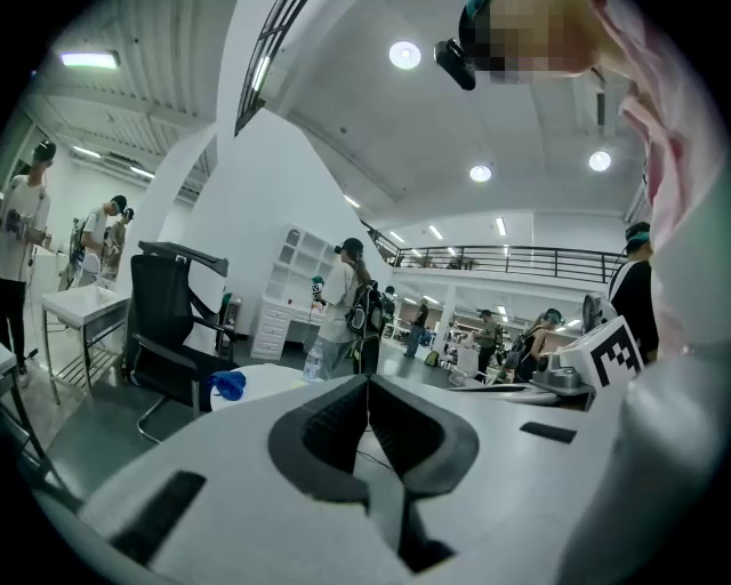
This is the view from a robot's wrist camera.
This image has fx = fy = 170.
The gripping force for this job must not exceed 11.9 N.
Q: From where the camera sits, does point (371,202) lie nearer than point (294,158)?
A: No
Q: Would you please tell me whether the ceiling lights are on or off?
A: They are on.
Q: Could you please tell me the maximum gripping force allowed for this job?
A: 11.9 N
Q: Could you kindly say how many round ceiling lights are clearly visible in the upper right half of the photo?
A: Three
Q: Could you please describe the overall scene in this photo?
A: A wide fisheye view shows a bright, white-walled indoor space with a high ceiling and a railed upper level. Several people wearing caps, some with backpacks, are standing or working around desks and tables. A dark gripper is in the foreground, and part of a person in pink is close to the camera on the right.
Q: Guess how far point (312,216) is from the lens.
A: About 2.66 m
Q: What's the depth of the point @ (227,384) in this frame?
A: About 0.43 m
